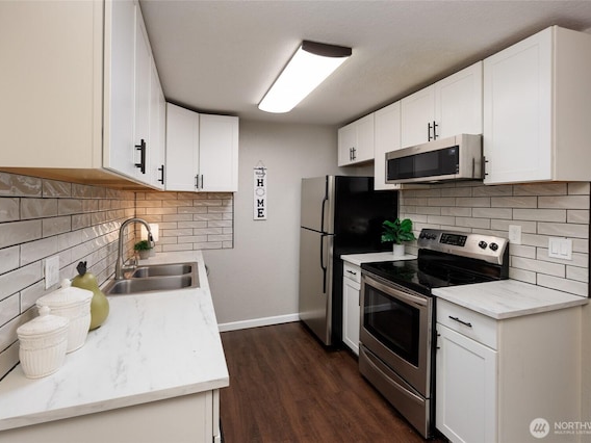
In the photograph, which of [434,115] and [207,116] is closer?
[434,115]

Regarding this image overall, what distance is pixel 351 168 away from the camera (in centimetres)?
383

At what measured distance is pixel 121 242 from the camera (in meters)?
2.03

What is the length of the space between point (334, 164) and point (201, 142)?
1593 millimetres

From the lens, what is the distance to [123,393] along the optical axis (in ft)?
2.86

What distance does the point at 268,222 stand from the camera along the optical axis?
3.62 meters

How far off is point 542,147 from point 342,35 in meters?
1.18

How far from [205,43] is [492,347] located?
2.21m

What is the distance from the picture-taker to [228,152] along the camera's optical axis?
312 cm

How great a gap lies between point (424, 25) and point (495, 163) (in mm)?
867

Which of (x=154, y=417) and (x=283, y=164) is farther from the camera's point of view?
(x=283, y=164)

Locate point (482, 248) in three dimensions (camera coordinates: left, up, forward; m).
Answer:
(-1.27, -0.18, 2.16)

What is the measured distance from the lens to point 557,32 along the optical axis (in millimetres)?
1547

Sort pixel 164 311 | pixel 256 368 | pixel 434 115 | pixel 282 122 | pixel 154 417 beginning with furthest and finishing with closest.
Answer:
pixel 282 122 > pixel 256 368 > pixel 434 115 > pixel 164 311 > pixel 154 417

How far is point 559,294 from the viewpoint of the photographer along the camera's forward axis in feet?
5.73

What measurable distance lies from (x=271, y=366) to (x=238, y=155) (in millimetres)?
2146

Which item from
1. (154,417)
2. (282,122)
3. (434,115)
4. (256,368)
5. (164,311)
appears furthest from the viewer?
(282,122)

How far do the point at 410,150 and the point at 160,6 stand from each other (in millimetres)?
1762

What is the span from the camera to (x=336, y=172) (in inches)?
152

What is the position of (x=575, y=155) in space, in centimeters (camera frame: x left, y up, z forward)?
(-142, 33, 161)

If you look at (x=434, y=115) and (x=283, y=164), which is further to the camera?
(x=283, y=164)

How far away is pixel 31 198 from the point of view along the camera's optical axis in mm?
1084

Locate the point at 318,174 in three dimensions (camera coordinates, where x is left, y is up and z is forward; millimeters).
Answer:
(-278, 564, 3771)
